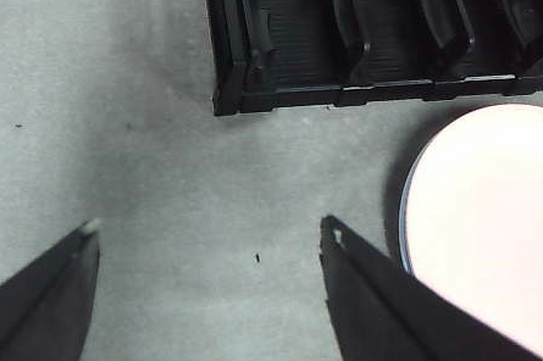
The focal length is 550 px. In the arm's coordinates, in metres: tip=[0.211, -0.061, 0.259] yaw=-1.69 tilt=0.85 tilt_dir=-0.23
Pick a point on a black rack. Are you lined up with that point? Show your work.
Black rack: at (337, 32)
Where the gripper would land if lowered straight down: (167, 336)
Gap right in the picture ~ 0.117 m
Gap up in the picture ~ 0.201 m
Picture right, in the arm's axes = (cos(yaw), sin(yaw)) = (cos(-1.69), sin(-1.69)) = (-0.119, -0.993)
Picture up, in the arm's axes = (-sin(yaw), cos(yaw)) = (0.993, -0.119)
Move = gap right * picture right + gap up * picture up = 0.117 * (-0.119, -0.993) + 0.201 * (0.993, -0.119) = (0.186, -0.140) m
Target = tip + move = (0.211, -0.061) + (0.186, -0.140) = (0.397, -0.201) m
Distance to move = sqrt(0.186**2 + (-0.140)**2) = 0.233 m
Lined up (within 0.02 m)? 0.233 >= 0.02, so no
